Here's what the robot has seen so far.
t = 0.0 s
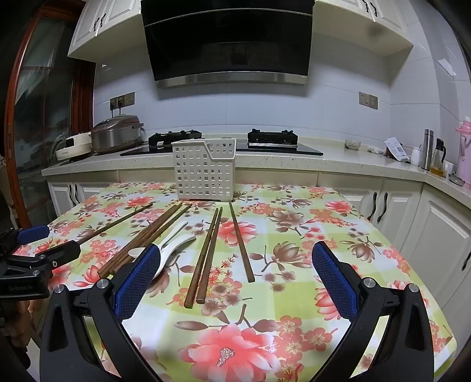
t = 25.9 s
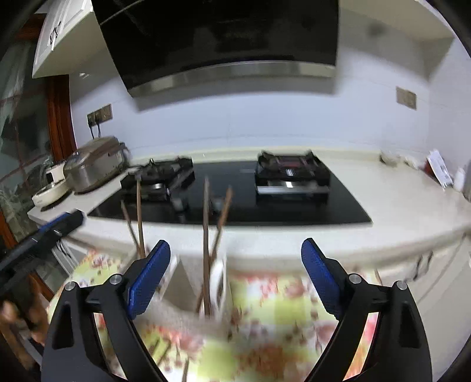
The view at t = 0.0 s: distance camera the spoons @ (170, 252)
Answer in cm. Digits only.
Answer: 24.4
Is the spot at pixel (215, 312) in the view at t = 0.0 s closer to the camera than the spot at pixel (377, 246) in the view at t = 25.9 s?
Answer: Yes
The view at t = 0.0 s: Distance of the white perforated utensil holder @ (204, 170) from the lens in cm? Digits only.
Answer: 41.7
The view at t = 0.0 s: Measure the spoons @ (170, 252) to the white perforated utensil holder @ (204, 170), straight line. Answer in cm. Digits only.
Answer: 22.4
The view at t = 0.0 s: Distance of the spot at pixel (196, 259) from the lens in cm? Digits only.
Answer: 24.8
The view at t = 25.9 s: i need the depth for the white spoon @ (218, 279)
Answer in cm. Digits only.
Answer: 22.1
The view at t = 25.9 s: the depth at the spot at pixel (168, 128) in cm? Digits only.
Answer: 81.5
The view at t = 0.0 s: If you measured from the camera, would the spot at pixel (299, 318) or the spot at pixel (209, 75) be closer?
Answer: spot at pixel (299, 318)
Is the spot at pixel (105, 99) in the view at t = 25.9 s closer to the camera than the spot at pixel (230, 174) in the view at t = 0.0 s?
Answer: No
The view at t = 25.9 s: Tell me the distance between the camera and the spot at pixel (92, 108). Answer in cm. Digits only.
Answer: 78.7
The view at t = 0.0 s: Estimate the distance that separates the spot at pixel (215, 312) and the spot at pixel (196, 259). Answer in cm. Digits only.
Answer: 9.8
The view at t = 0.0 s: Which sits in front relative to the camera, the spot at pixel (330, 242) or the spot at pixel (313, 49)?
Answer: spot at pixel (330, 242)
